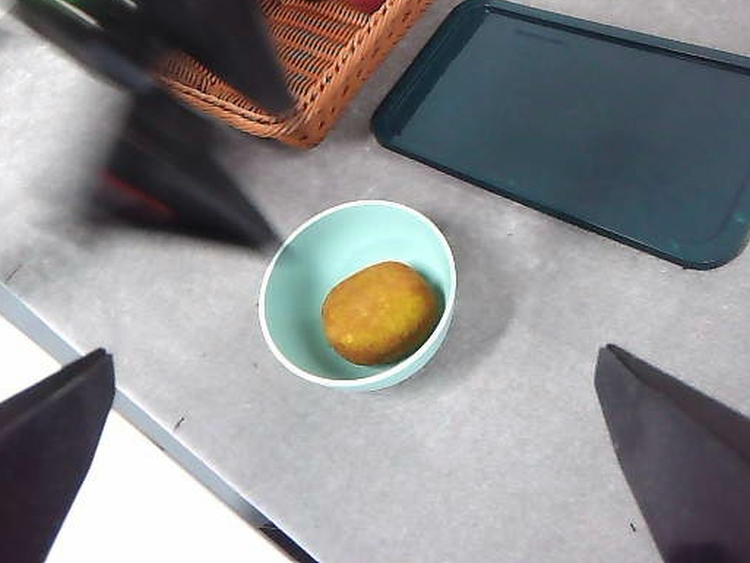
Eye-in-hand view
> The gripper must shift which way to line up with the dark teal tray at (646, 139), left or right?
Easy: right.
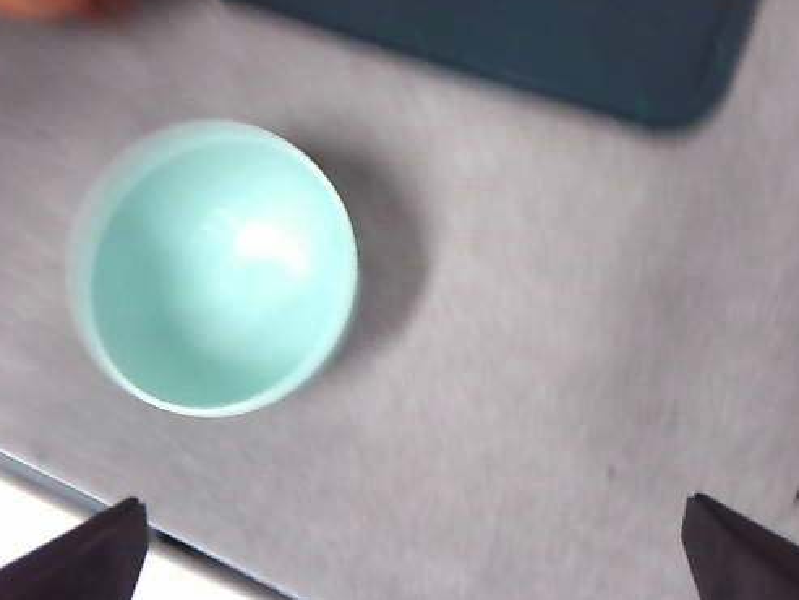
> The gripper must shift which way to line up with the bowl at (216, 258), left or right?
Easy: left.
